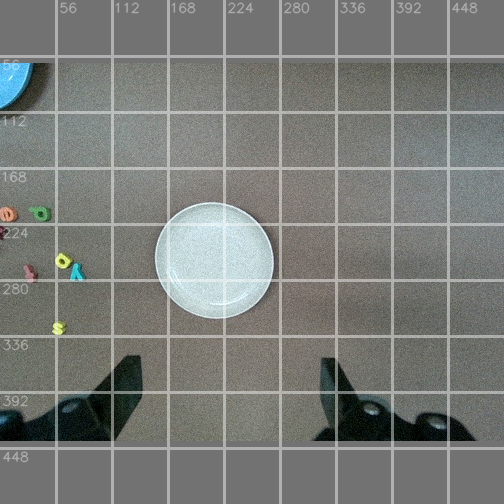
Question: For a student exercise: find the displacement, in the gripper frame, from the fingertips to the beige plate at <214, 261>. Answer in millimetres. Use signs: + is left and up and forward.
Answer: +54, +4, +366

